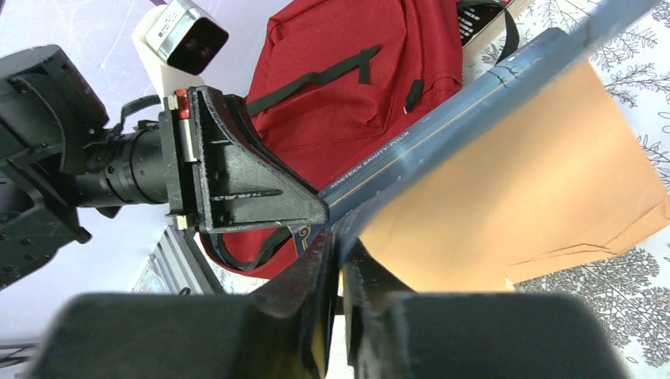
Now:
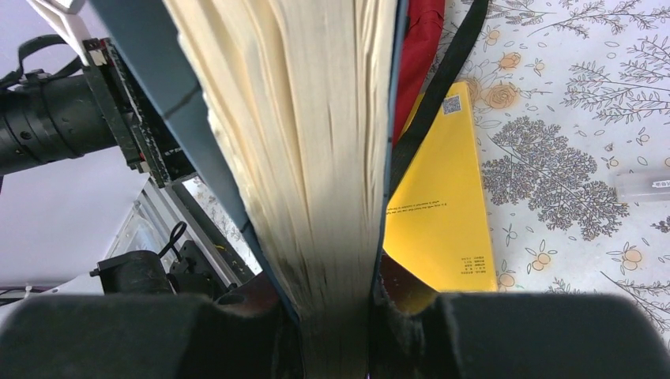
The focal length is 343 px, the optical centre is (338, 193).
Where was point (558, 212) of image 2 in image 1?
[610, 323]
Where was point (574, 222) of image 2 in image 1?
[632, 338]
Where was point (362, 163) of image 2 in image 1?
moved
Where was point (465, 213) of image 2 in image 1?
hidden
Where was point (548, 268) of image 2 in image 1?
out of view
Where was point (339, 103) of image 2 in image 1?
moved
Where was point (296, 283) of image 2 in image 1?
on the gripper
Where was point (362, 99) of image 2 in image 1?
moved
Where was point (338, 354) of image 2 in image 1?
moved
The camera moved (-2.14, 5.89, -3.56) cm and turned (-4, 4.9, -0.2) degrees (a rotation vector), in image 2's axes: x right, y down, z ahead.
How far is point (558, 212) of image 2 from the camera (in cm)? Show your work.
In image 1: (610, 323)
Lens distortion: small
With the camera's turn undone = (610, 323) rotated by (4, -4.9, 0.2) degrees = (559, 290)
Parallax in y = 290 - 212 = 78 px
Pixels from centre = 290 - 193 = 97 px
Depth = (focal length * move down - pixels from centre * move ahead) / parallax = (343 * 5.89 - 97 * (-3.56)) / 78 = (2020.27 - (-345.32)) / 78 = 2365.59 / 78 = 30.3 cm
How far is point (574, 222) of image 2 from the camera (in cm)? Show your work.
In image 1: (632, 338)
Lens distortion: small
With the camera's turn undone = (632, 338) rotated by (4, -4.9, 0.2) degrees = (578, 303)
Parallax in y = 303 - 222 = 81 px
Pixels from centre = 303 - 193 = 110 px
Depth = (focal length * move down - pixels from centre * move ahead) / parallax = (343 * 5.89 - 110 * (-3.56)) / 81 = (2020.27 - (-391.6)) / 81 = 2411.87 / 81 = 29.8 cm
